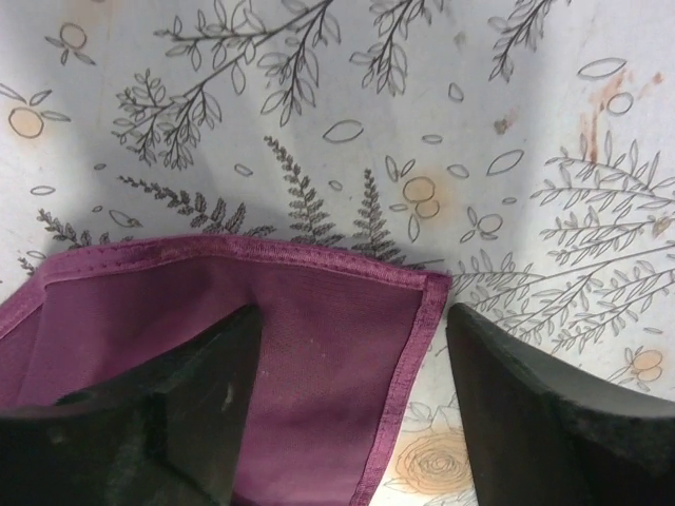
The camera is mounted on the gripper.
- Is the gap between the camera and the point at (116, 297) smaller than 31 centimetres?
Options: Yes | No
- Yes
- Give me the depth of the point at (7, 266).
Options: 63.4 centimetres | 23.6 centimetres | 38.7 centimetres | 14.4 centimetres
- 14.4 centimetres
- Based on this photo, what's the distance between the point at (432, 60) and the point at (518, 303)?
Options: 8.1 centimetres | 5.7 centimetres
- 8.1 centimetres
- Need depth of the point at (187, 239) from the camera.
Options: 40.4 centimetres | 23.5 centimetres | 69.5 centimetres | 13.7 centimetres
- 13.7 centimetres
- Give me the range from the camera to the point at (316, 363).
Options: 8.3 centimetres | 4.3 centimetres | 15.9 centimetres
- 15.9 centimetres
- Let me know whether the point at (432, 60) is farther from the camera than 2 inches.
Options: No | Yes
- Yes
